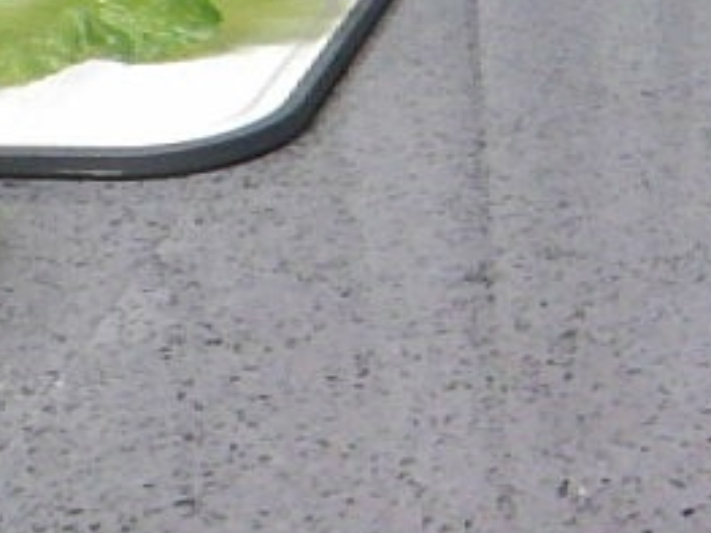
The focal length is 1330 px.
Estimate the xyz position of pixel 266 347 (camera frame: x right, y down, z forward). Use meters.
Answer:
(-0.020, 0.018, 0.300)

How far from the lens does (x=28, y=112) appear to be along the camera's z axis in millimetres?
429

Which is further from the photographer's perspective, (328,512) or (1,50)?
(1,50)

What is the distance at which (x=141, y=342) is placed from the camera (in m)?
0.308

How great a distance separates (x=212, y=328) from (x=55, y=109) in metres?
0.147

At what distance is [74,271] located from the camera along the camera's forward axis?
0.342 metres

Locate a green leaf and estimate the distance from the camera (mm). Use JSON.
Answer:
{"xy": [98, 9], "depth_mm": 475}

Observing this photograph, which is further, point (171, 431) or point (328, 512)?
point (171, 431)

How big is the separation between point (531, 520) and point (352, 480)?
0.036 metres

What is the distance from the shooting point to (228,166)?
1.303 feet

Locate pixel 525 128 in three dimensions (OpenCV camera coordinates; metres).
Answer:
(0.052, -0.042, 0.405)

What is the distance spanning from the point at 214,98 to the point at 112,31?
63mm

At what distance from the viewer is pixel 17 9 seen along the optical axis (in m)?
0.462

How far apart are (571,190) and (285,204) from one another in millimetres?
78

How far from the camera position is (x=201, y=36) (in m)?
0.464

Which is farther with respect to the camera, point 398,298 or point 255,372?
point 398,298

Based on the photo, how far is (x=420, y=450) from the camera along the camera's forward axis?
259 mm

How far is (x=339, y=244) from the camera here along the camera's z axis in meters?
0.343
